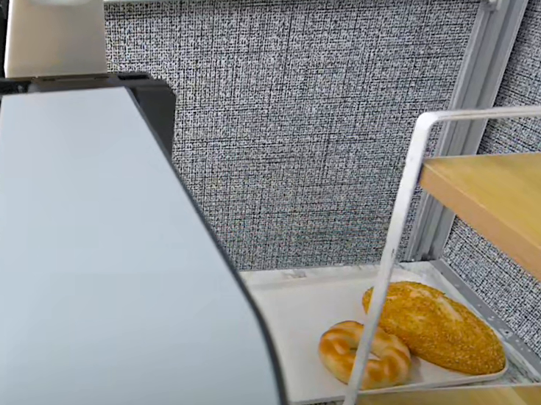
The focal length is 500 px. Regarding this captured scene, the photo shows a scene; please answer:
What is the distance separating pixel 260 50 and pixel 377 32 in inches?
6.58

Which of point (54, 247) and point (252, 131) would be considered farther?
point (252, 131)

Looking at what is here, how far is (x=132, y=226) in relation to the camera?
87 millimetres

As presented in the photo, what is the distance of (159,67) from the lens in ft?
2.422

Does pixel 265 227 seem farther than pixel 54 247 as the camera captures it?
Yes

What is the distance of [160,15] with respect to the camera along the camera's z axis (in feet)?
2.332

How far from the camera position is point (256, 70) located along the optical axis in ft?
2.575

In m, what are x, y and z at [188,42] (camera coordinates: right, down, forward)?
(-0.124, -0.211, 0.737)

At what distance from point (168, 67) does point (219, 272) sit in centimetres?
70.5

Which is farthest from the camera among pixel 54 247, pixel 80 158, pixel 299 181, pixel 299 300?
pixel 299 181

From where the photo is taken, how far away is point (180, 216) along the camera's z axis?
9.3cm

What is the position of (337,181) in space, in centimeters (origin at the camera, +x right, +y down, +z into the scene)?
(9.9, -2.8, 90.3)

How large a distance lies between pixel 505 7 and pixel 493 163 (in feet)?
1.905

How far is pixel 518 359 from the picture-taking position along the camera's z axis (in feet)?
2.431

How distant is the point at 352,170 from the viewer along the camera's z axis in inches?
35.58

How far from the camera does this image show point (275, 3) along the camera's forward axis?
754 millimetres

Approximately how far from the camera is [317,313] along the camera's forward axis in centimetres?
75.5

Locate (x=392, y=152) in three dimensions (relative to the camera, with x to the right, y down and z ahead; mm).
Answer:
(181, -69, 907)

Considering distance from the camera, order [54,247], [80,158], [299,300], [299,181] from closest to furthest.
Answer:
1. [54,247]
2. [80,158]
3. [299,300]
4. [299,181]

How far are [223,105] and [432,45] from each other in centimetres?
30.7

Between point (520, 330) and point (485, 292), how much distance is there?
3.12 inches

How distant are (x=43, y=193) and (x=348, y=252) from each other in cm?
90.2
